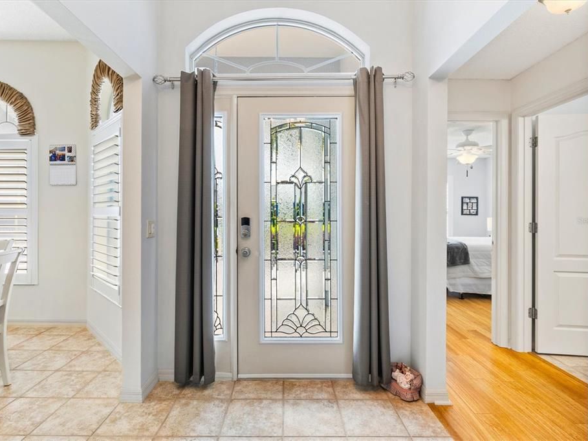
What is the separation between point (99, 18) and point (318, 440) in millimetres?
2437

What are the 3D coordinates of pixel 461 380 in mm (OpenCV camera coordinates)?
(1216, 1165, 2615)

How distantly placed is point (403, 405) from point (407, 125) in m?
1.85

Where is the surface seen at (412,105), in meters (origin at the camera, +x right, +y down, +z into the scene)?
(0.83, -0.81, 2.51)

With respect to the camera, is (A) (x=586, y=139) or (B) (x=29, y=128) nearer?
(A) (x=586, y=139)

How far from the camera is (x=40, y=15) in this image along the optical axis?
3.15 meters

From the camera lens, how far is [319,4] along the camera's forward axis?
8.27 ft

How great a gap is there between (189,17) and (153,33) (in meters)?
0.29

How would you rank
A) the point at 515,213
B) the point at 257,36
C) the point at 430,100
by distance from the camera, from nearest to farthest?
the point at 430,100
the point at 257,36
the point at 515,213

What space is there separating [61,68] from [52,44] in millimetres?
261

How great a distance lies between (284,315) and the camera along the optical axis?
2.58 m

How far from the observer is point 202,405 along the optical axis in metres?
2.20

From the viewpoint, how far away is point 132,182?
2227 millimetres

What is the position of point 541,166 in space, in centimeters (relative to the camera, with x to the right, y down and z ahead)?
(214, -47, 314)

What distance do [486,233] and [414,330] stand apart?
699 centimetres

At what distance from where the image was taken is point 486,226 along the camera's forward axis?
8.49 m

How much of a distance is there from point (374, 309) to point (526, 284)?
1763 millimetres

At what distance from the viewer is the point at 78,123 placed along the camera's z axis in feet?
11.8

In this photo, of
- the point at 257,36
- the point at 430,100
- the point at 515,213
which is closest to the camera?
the point at 430,100

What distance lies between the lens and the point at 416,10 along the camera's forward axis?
8.10 ft

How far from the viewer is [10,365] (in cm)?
273

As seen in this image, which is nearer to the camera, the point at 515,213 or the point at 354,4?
the point at 354,4

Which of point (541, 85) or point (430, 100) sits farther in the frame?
point (541, 85)
